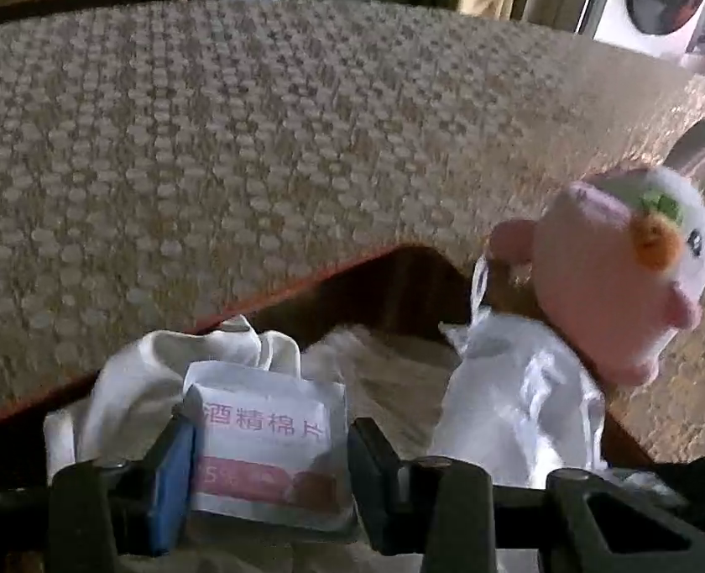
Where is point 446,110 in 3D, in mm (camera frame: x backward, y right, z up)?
(-440, 70, 126)

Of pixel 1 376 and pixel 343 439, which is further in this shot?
pixel 1 376

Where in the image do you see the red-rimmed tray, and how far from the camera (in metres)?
(368, 294), 0.234 metres

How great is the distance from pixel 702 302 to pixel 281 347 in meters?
0.286

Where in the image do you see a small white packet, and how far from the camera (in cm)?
(268,449), 12.9 cm

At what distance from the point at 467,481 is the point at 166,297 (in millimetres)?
210

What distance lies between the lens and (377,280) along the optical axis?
0.760 ft

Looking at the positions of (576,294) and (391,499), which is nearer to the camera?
(391,499)

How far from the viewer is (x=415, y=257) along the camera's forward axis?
230 millimetres

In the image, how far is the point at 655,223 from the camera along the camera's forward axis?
235 millimetres

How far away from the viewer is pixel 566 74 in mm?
541

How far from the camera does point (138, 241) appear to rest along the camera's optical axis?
29.3cm

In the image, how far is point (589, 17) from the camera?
1625mm

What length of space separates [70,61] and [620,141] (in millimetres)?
430

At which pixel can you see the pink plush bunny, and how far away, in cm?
[626, 272], 24.4 cm

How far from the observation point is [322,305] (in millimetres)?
220

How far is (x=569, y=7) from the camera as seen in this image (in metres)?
1.551

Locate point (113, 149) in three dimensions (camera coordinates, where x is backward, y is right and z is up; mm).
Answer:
(-340, -137, 80)

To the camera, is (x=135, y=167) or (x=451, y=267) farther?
(x=135, y=167)

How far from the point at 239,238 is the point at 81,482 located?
0.762 ft
